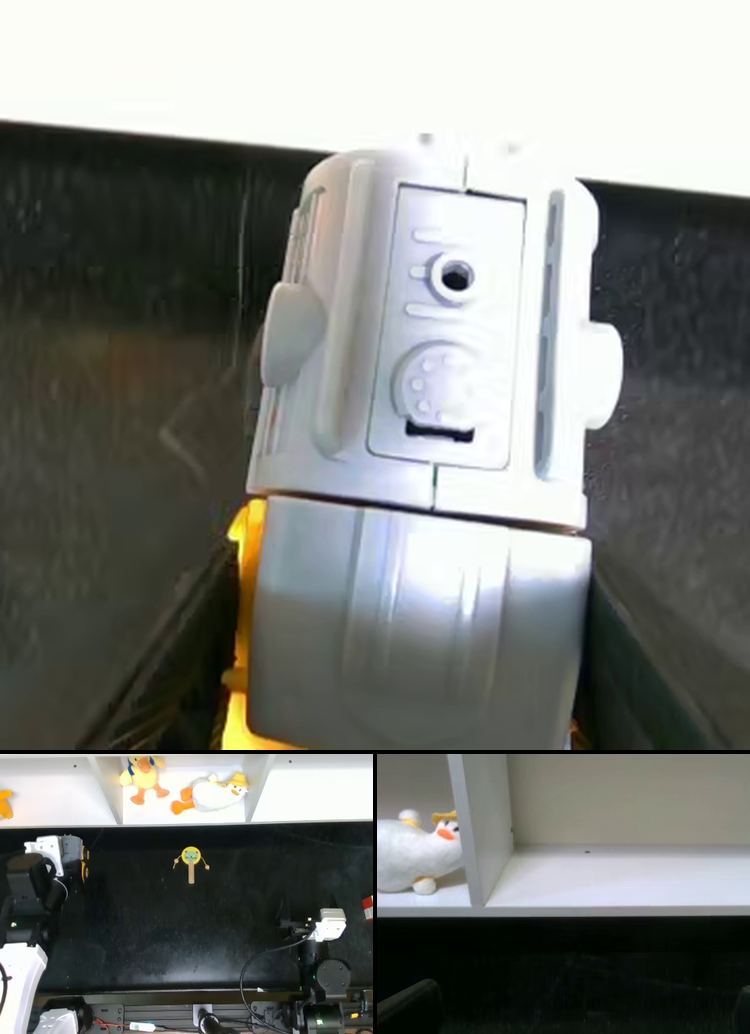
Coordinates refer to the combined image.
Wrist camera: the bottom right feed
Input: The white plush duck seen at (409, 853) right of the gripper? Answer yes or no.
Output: No.
